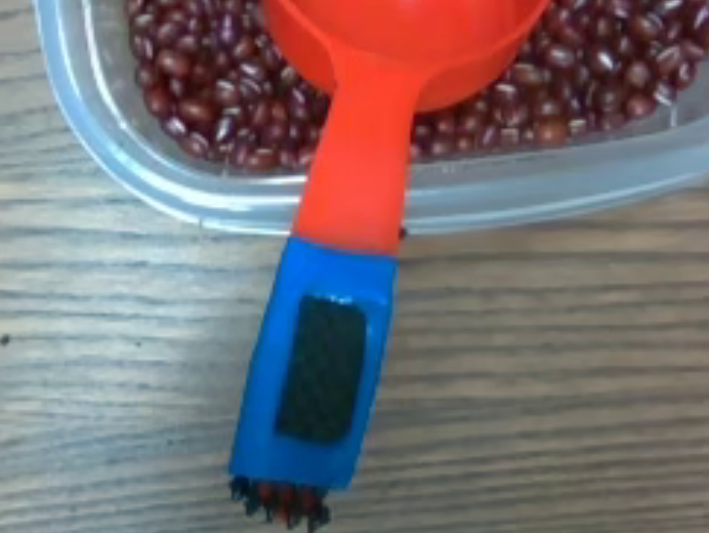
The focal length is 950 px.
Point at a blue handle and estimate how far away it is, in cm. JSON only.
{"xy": [297, 437], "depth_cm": 17.0}
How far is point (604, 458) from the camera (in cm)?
26.3
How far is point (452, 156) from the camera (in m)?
0.23
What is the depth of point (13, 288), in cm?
26.9
